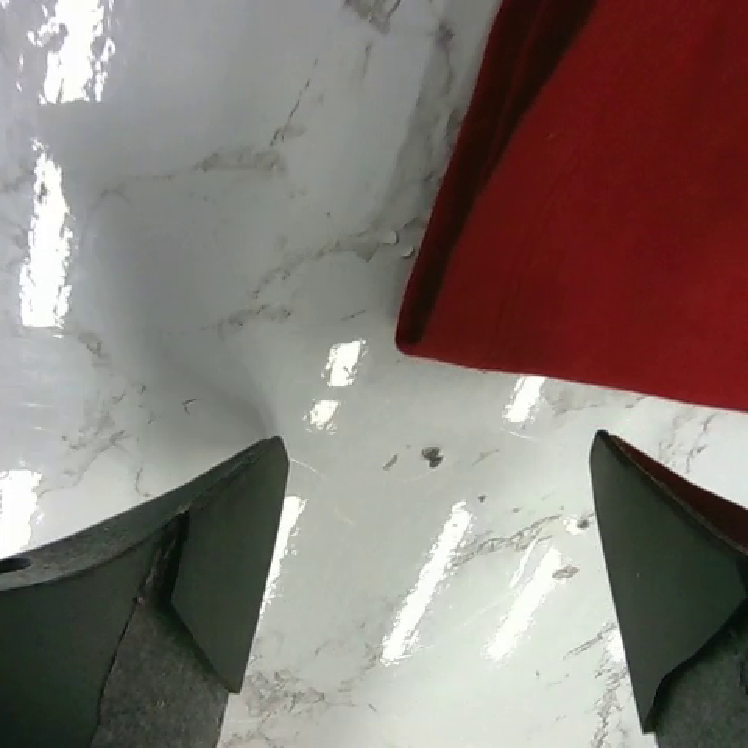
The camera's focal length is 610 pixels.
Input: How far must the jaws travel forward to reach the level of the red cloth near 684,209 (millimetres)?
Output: 46 mm.
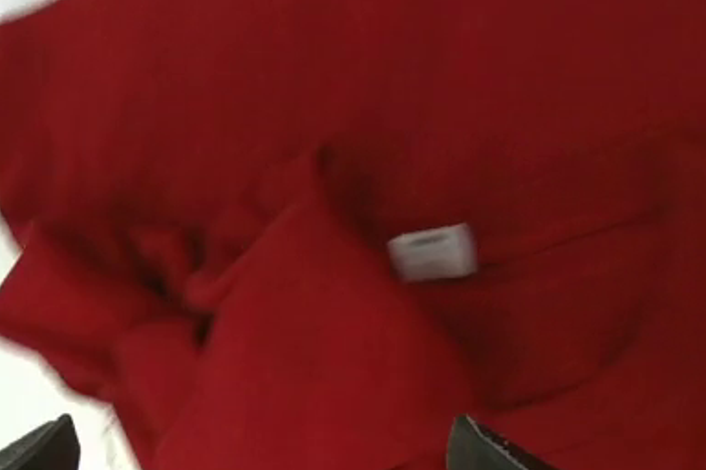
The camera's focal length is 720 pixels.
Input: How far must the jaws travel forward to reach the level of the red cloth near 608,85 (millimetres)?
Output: 143 mm.
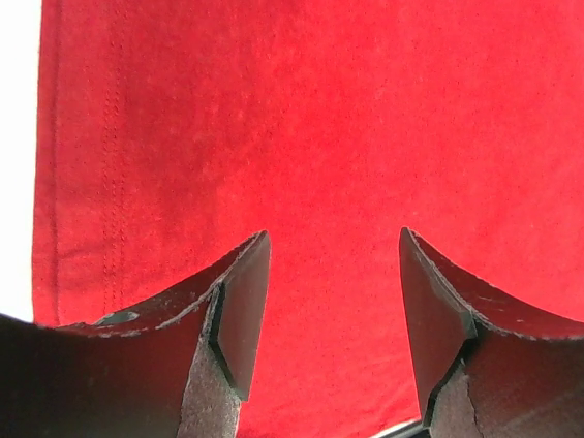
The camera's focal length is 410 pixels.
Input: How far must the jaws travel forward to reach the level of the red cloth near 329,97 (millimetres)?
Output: 86 mm.
